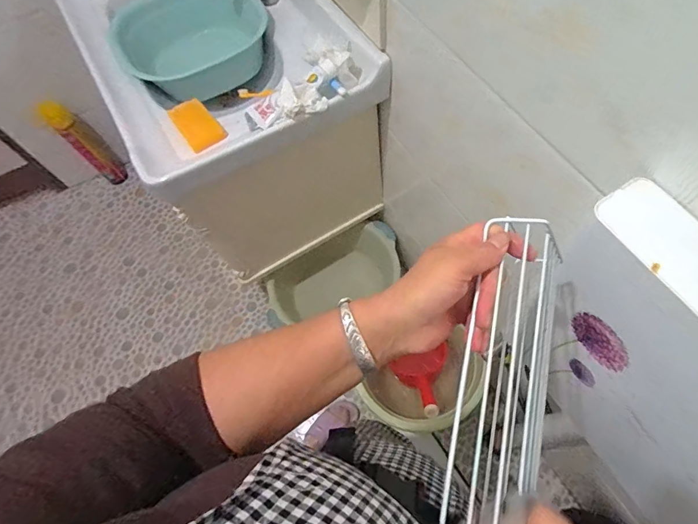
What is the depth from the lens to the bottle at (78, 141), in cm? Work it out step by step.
Opposite edges: (42, 101), (127, 179)
Actual size parallel to the image plane ≈ 37.7 cm
Size in pixels = √((127 - 42)² + (179 - 101)²) = 115 px
Focal length ≈ 410 px
Depth = focal length · actual size / size in pixels = 410 · 37.7 / 115 = 134.4 cm
